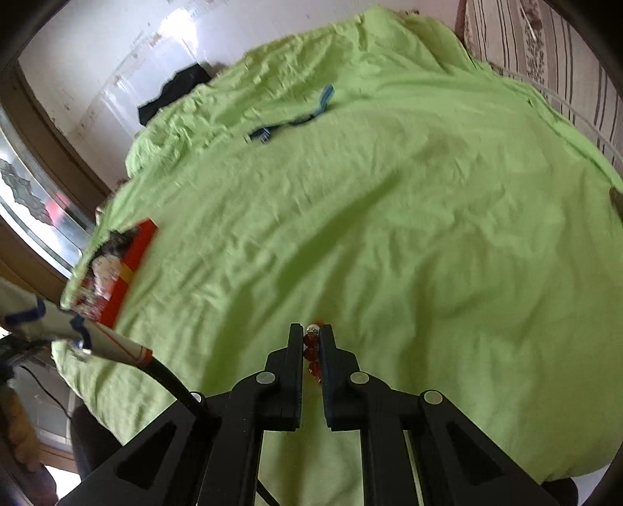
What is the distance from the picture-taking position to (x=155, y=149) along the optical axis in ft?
2.009

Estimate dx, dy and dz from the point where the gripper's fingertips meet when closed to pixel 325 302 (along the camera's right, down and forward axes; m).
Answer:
(0.012, -0.012, 0.044)

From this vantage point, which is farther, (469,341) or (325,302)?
(325,302)

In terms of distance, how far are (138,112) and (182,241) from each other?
32.94 inches

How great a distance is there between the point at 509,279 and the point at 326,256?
0.146 metres

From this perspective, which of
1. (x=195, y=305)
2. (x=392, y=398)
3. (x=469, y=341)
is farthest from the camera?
(x=195, y=305)

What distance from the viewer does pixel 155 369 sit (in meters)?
0.047

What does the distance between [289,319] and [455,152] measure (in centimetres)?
24.6

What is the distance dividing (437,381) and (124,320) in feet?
1.231

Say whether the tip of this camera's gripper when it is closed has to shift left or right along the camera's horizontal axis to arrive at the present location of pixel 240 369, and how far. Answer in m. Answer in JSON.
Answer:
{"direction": "left", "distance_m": 0.053}

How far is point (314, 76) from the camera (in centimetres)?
41.5

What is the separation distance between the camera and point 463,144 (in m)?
0.207

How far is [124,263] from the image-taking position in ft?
1.045

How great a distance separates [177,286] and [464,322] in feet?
0.966

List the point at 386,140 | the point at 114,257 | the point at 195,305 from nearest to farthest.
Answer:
the point at 195,305, the point at 386,140, the point at 114,257

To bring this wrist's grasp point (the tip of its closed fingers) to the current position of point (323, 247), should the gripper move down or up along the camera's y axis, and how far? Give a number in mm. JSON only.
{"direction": "up", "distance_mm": 54}

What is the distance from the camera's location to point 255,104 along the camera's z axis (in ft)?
1.573

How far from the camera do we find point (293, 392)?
76 mm

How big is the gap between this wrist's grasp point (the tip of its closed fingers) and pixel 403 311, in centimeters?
6.3

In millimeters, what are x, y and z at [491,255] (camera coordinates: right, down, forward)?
(133, -9, 135)

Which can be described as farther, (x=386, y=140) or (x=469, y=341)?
(x=386, y=140)

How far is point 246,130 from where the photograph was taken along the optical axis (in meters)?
0.478

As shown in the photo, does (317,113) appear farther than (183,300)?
Yes

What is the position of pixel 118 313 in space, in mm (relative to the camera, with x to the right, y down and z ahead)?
(-306, 72, 293)

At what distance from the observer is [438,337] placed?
0.409 ft

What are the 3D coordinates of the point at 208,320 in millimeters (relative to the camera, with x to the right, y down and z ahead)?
(-94, 49, 211)

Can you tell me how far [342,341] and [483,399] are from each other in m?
0.099
